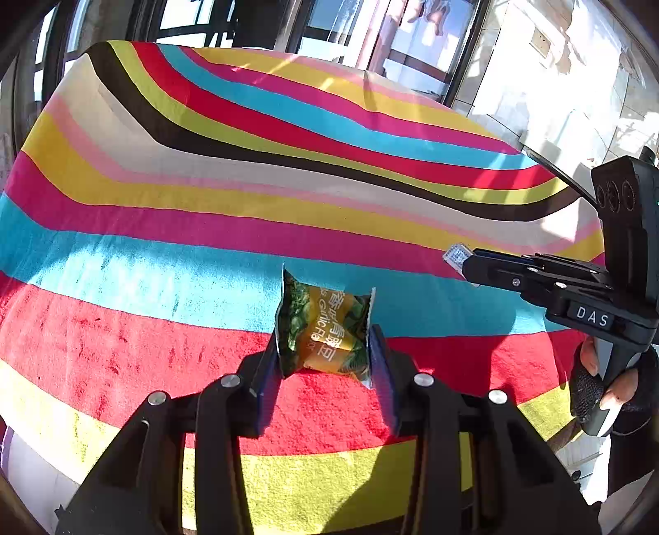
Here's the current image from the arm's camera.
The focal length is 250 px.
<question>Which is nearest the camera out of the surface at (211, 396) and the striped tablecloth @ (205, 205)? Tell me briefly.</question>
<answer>The surface at (211, 396), I think.</answer>
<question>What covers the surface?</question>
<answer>A brightly coloured striped cloth covers it.</answer>
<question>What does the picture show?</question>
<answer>A black gripper is positioned around a small green and gold packet over a colourful striped cloth, while a hand holds a second gripper device at the right.</answer>
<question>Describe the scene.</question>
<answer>A small green and gold snack packet sits between two black gripper jaws above a cloth with bright stripes in red, yellow, blue, pink, white and black. On the right, a hand holds another black gripper device, with a small white tag near its tip. Sunlight falls across the cloth, and windows and a pale tiled surface are visible in the background.</answer>
